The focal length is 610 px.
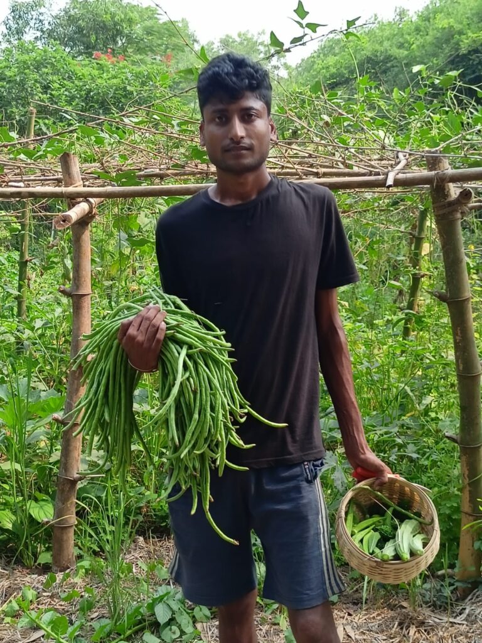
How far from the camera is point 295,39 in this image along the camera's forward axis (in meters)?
2.20

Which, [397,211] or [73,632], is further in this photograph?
[397,211]

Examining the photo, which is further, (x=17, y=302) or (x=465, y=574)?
(x=17, y=302)

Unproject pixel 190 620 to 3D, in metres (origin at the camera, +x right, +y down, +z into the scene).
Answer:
(-0.20, 1.17, 2.38)

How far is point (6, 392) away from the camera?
293 centimetres

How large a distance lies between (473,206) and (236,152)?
47.3 inches

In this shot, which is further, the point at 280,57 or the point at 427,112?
the point at 427,112

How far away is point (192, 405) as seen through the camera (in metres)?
1.40

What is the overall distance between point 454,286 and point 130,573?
179cm

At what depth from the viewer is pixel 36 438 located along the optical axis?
2.89 metres

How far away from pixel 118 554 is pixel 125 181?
1491mm

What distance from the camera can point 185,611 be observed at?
2.43 metres

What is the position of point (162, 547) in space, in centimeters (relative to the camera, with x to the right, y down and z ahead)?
(-37, 108, 290)

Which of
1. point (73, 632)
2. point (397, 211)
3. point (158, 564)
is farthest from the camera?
point (397, 211)

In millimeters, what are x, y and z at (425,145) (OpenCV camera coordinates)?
(820, -778, 2686)

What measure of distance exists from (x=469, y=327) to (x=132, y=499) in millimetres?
1723

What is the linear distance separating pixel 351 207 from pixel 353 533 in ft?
7.14

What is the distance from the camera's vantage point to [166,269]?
1.72 meters

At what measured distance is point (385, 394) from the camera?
320 cm

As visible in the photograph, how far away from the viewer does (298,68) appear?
10516 millimetres

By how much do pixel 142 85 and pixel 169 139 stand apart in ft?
33.8

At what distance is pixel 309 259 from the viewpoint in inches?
65.4

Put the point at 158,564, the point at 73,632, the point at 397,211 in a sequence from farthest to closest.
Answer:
1. the point at 397,211
2. the point at 158,564
3. the point at 73,632
